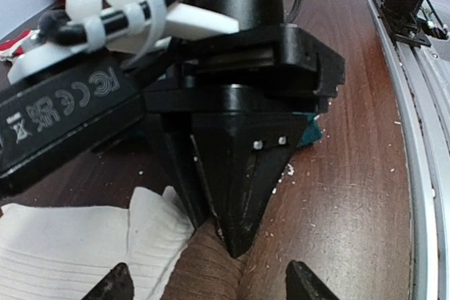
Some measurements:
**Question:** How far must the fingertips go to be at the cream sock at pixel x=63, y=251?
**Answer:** 11.7 cm

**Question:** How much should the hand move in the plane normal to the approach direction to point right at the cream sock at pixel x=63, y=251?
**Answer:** 9.8 cm to the left / 4.6 cm down

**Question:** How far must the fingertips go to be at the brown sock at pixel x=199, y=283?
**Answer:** 1.6 cm

